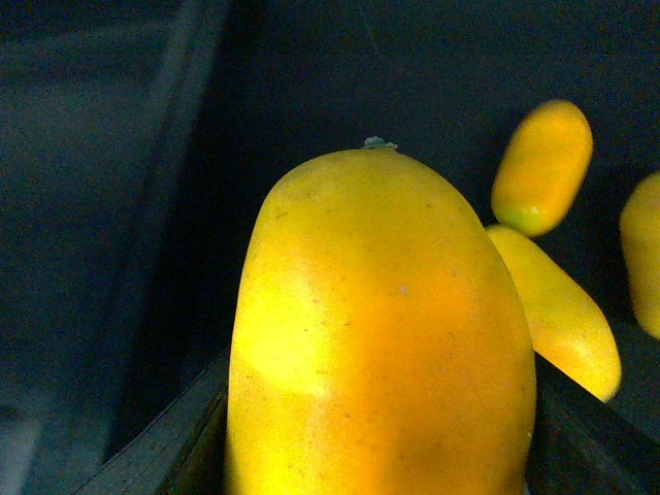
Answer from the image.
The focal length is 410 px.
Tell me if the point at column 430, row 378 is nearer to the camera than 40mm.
no
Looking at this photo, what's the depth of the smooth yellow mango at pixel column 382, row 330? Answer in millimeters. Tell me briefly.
About 64mm from the camera.
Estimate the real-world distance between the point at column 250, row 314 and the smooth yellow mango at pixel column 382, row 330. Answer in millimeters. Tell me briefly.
It's about 24mm.
